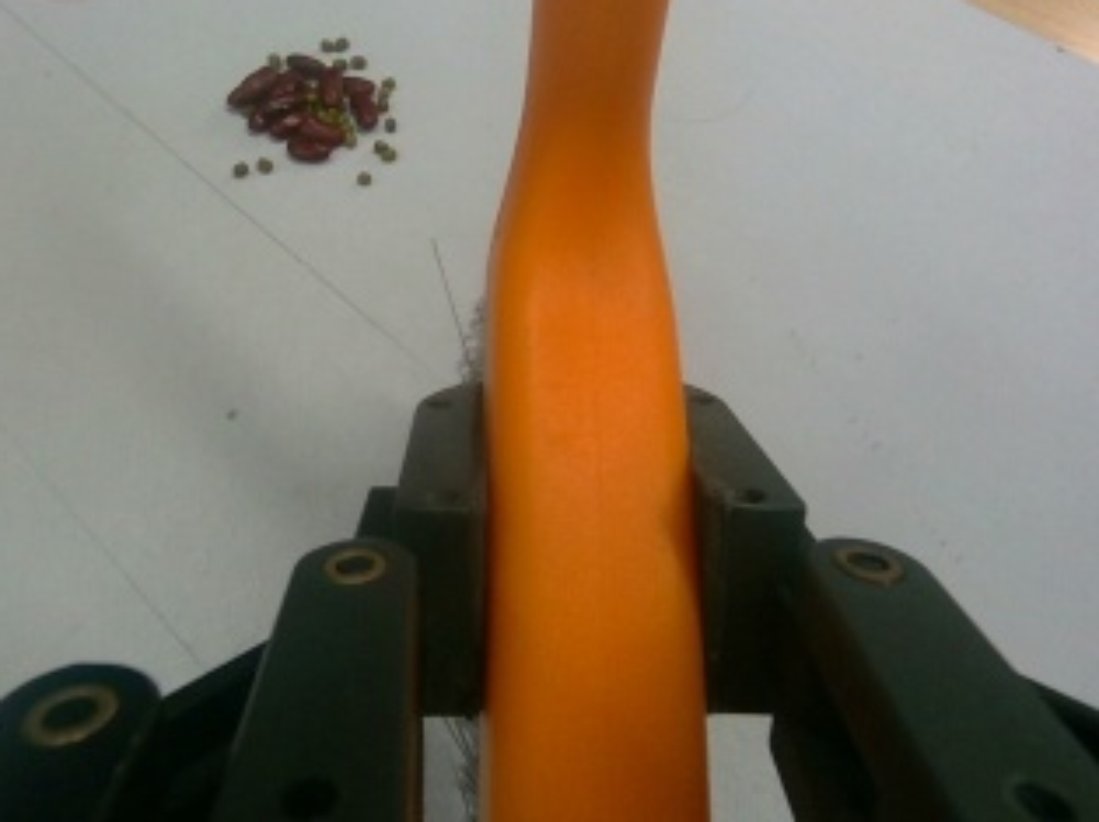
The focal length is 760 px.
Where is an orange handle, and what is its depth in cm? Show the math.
Position in the image: (589, 383)
Endpoints: (484, 402), (684, 402)
Apparent span = 684 - 484 = 200 px
Actual span ~ 2.4 cm
Depth = focal length * actual span / apparent span = 760 * 2.4 / 200 = 9.1 cm
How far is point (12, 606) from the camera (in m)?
0.177
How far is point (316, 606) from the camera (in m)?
0.065
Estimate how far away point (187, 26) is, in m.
0.287
